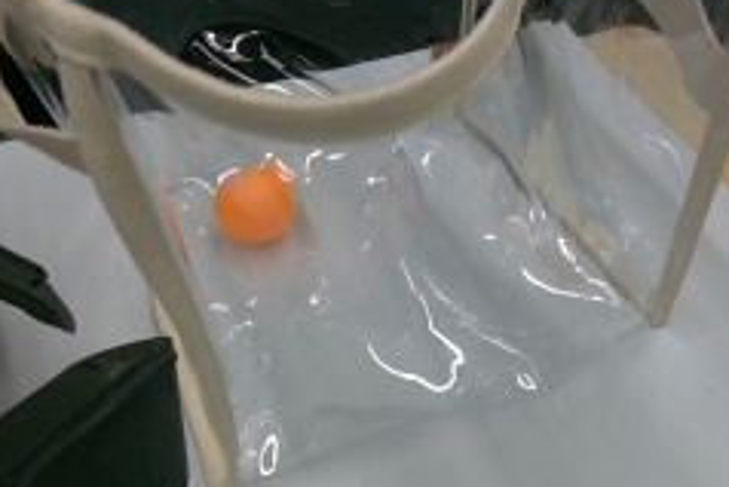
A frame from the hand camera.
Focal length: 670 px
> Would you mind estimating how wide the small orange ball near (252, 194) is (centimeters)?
approx. 4.1 centimeters
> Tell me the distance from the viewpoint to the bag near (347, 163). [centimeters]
approx. 40.8 centimeters
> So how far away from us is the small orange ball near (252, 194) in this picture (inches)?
approx. 14.0 inches
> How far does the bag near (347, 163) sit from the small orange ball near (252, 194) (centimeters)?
approx. 7.4 centimeters
